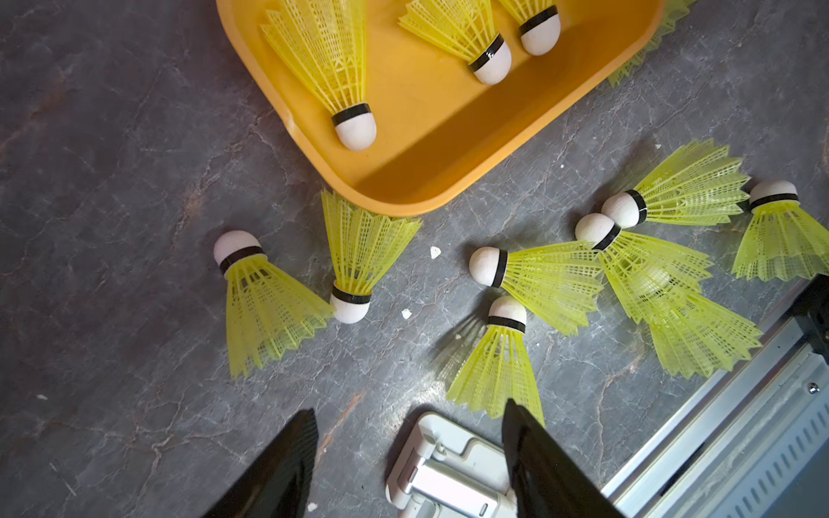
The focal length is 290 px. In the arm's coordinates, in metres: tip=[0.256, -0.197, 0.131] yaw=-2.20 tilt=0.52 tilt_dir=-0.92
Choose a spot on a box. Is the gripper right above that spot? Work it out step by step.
Box: at (432, 104)
Going straight down, the gripper lands at: (384, 334)
Offset right in the image ≈ 0.036 m
Offset up in the image ≈ 0.161 m
Image right, in the arm's axes = (cos(yaw), sin(yaw)) = (cos(-2.20), sin(-2.20)) = (-0.589, -0.808)
Image up, in the arm's axes = (-sin(yaw), cos(yaw)) = (0.808, -0.589)
Move = offset right × image right + offset up × image up = 0.036 × (-0.589, -0.808) + 0.161 × (0.808, -0.589) = (0.109, -0.124) m
Target = tip + move = (0.256, -0.197) + (0.109, -0.124) = (0.365, -0.321) m
Length of the move = √(0.109² + (-0.124)²) = 0.165 m
Lined up (within 0.02 m)? 0.165 ≥ 0.02, so no
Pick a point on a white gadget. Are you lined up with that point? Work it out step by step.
White gadget: at (448, 475)
Going straight down, the gripper lands at: (384, 334)
Offset right in the image ≈ 0.041 m
Offset up in the image ≈ -0.087 m
Image right, in the arm's axes = (cos(yaw), sin(yaw)) = (cos(-2.20), sin(-2.20)) = (-0.589, -0.808)
Image up, in the arm's axes = (-sin(yaw), cos(yaw)) = (0.808, -0.589)
Move = offset right × image right + offset up × image up = 0.041 × (-0.589, -0.808) + (-0.087) × (0.808, -0.589) = (-0.094, 0.018) m
Target = tip + move = (0.256, -0.197) + (-0.094, 0.018) = (0.162, -0.179) m
Length of the move = √((-0.094)² + 0.018²) = 0.096 m
Lined up (within 0.02 m)? 0.096 ≥ 0.02, so no
